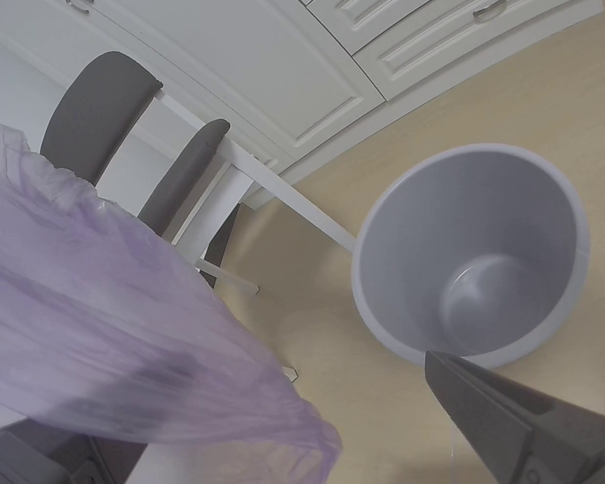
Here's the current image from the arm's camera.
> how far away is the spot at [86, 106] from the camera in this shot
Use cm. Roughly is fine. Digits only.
45
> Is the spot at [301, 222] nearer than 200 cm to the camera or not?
Yep.
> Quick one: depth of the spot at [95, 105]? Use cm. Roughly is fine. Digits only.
45
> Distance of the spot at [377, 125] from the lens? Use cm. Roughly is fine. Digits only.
78
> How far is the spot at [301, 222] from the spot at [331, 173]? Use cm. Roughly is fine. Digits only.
21
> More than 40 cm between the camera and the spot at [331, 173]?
Yep.
